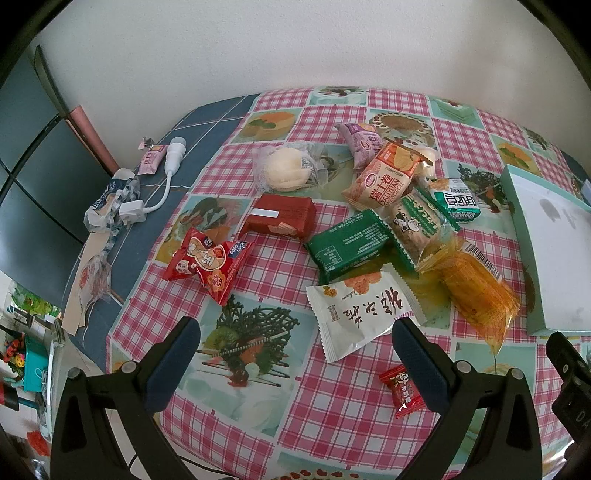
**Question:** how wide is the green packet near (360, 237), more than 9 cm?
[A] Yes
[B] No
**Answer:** [B] No

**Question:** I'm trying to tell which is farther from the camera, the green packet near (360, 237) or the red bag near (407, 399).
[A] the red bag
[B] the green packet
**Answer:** [B] the green packet

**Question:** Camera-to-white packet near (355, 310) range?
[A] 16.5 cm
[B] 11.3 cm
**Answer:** [A] 16.5 cm

